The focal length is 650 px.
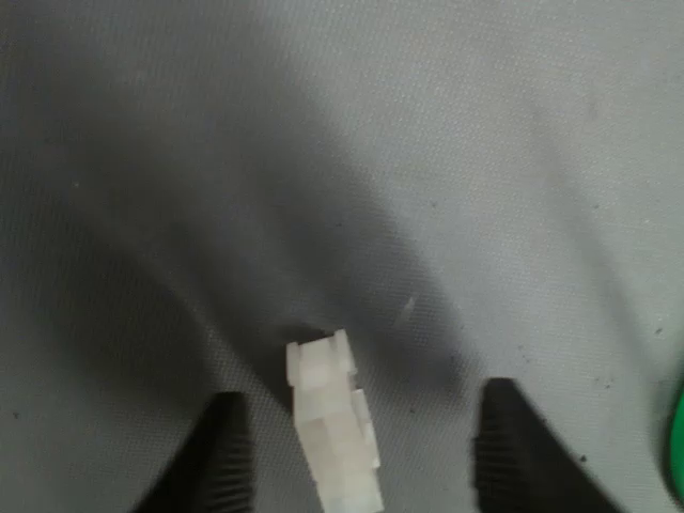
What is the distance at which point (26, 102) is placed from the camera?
0.110 metres

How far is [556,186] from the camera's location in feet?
0.396

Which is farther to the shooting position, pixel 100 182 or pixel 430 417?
pixel 430 417

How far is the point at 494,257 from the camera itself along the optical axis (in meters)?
0.125

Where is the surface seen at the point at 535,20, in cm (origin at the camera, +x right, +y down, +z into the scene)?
(3.3, -3.9, 11.0)

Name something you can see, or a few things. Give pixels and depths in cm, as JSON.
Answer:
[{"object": "dark mat", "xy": [428, 161], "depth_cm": 11.8}]

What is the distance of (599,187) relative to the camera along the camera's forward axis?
12.1 cm

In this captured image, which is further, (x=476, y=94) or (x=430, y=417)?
(x=430, y=417)

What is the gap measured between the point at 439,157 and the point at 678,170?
0.045 metres

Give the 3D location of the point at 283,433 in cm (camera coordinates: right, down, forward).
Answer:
(-1.2, 3.7, 13.6)

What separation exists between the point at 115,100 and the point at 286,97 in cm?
2.9

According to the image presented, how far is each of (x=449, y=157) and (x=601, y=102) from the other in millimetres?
28

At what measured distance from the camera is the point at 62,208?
0.117 metres

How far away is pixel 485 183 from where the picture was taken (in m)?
0.120

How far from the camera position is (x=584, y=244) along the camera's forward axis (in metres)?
0.125

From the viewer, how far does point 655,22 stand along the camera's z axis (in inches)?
4.39

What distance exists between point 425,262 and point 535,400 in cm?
4.0
